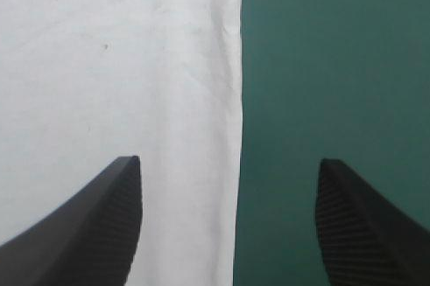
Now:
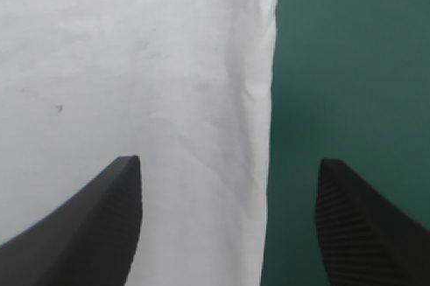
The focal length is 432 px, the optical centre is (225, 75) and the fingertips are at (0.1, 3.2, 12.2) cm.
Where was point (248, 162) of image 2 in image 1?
[228, 77]
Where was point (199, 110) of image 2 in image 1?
[195, 45]
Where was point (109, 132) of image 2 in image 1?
[138, 61]
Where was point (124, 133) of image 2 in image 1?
[148, 62]
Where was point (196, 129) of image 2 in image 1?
[194, 58]
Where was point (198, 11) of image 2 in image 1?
out of view
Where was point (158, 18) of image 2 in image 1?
out of view
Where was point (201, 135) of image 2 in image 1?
[197, 62]
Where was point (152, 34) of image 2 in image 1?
out of view
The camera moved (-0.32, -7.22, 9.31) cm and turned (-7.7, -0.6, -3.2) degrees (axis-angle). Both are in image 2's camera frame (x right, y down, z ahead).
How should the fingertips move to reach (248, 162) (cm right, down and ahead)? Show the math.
Same point in image 1: (228, 77)
Lens distortion: small
Corrected for the turn = (228, 77) rotated by (7.7, 0.6, 3.2) degrees = (234, 19)
Disparity in y = 19 - 162 = -143 px
Pixels from centre = 19 - 75 = -56 px
Depth = (focal length * move down - pixels from centre * move ahead) / disparity = (432 * (-7.22) - (-56) * 9.31) / (-143) = (-3119.04 - (-521.36)) / (-143) = -2597.68 / (-143) = 18.2 cm
Right of the camera = (x - centre x) * depth / focal length = (248 - 225) * 18.2 / 432 = 1.0 cm
Down from the camera = (y - centre y) * depth / focal length = (162 - 75) * 18.2 / 432 = 3.7 cm
Offset = (right, down, depth) - fingertips = (1.0, 3.7, 18.2) - (0.1, 3.2, 12.2) = (0.9, 0.5, 6.0) cm
Would closing now pinch that exact spot? no
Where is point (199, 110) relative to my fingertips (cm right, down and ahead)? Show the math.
Same point in image 1: (195, 45)
Lens distortion: small
Corrected for the turn = (195, 45) rotated by (7.7, 0.6, 3.2) degrees = (202, -16)
Disparity in y = -16 - 110 = -126 px
Pixels from centre = -16 - 75 = -91 px
Depth = (focal length * move down - pixels from centre * move ahead) / disparity = (432 * (-7.22) - (-91) * 9.31) / (-126) = (-3119.04 - (-847.21)) / (-126) = -2271.83 / (-126) = 18.0 cm
Right of the camera = (x - centre x) * depth / focal length = (199 - 225) * 18.0 / 432 = -1.1 cm
Down from the camera = (y - centre y) * depth / focal length = (110 - 75) * 18.0 / 432 = 1.5 cm
Offset = (right, down, depth) - fingertips = (-1.1, 1.5, 18.0) - (0.1, 3.2, 12.2) = (-1.2, -1.7, 5.8) cm
Would closing now pinch that exact spot? no
